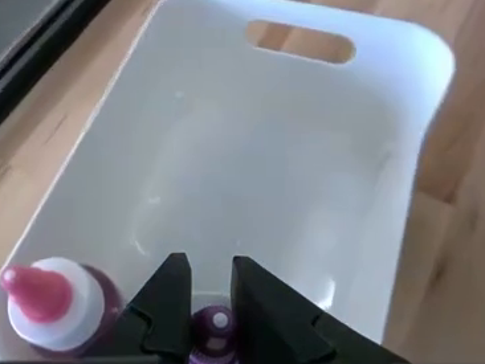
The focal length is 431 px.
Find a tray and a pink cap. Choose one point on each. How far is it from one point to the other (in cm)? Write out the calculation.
Tray: pixel (286, 162), depth ≈ 25.0 cm
Pink cap: pixel (53, 310), depth ≈ 12.2 cm
Difference across the image ≈ 11.2 cm
Depth difference = 25.0 - 12.2 = 12.8 cm
Total distance = sqrt(difference across the image^2 + depth difference^2) = sqrt(11.2^2 + 12.8^2) = 17.0 cm
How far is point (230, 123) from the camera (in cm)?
26.2
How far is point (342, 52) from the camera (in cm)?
28.9
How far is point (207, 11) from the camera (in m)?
0.213
